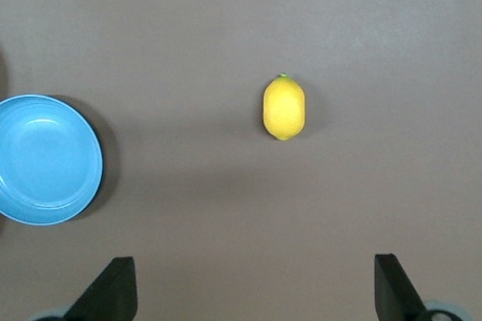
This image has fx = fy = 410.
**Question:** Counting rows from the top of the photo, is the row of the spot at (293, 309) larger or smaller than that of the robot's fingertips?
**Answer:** Larger.

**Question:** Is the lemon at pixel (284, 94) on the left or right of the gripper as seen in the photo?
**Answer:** Right.

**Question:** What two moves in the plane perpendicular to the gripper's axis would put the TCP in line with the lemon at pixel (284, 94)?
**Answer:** 1.6 centimeters right; 3.9 centimeters up.

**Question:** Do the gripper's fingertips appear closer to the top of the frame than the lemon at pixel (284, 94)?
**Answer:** No.

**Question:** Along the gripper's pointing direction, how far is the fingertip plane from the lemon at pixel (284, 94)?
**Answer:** ~39.1 centimeters.

